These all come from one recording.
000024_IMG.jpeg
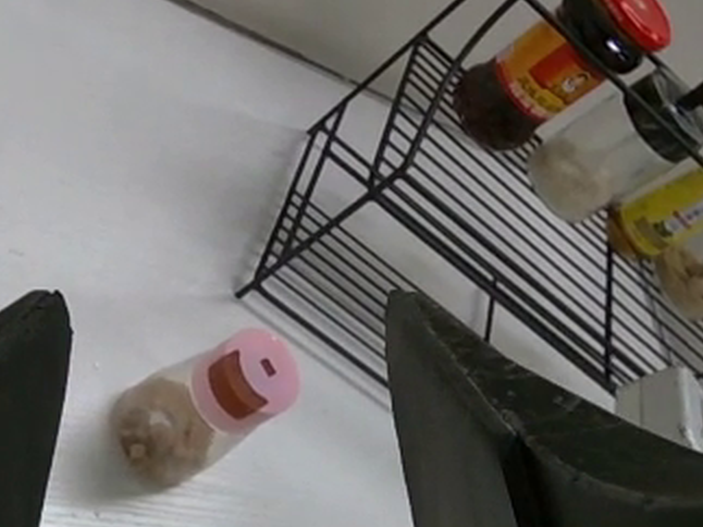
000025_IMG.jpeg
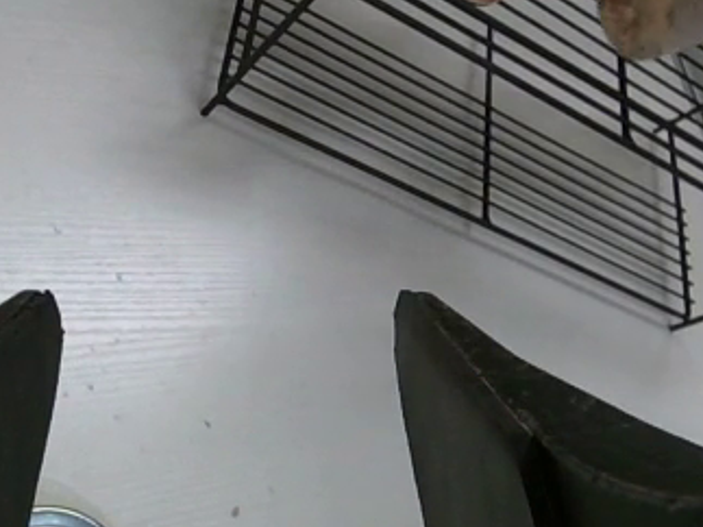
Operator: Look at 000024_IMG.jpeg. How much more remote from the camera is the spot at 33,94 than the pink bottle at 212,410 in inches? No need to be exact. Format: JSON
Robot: {"answer_in": 5}
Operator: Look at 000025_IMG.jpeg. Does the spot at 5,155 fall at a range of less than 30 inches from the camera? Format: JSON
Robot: {"answer": true}
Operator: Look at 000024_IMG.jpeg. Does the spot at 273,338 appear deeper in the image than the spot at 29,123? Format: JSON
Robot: {"answer": false}
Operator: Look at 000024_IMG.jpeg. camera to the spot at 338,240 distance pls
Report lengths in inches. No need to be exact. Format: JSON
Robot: {"answer_in": 27}
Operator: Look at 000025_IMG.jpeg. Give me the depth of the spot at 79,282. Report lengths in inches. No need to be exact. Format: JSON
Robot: {"answer_in": 17}
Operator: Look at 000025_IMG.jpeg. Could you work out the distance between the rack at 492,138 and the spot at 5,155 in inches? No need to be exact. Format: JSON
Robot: {"answer_in": 15}
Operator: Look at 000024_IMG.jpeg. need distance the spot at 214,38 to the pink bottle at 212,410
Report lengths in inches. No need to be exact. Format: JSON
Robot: {"answer_in": 15}
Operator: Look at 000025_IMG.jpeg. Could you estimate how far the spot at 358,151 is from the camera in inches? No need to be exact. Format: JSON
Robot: {"answer_in": 23}
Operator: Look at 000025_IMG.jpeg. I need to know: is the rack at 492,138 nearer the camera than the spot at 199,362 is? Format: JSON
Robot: {"answer": false}
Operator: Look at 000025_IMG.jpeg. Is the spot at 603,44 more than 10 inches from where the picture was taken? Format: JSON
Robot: {"answer": true}
